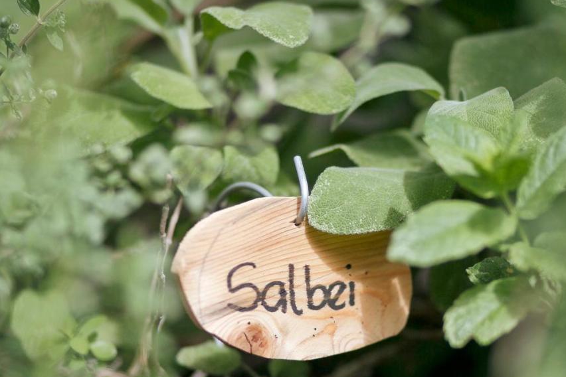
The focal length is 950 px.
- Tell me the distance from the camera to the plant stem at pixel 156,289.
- 0.371 m or so.
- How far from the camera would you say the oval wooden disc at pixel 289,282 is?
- The camera is 0.338 m from the oval wooden disc at pixel 289,282.
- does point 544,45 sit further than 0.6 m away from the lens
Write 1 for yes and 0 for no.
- 0
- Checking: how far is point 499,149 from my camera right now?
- I'd say 0.300 m.
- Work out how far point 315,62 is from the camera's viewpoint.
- 0.376 m or so.
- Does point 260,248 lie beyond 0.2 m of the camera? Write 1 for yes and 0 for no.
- 1
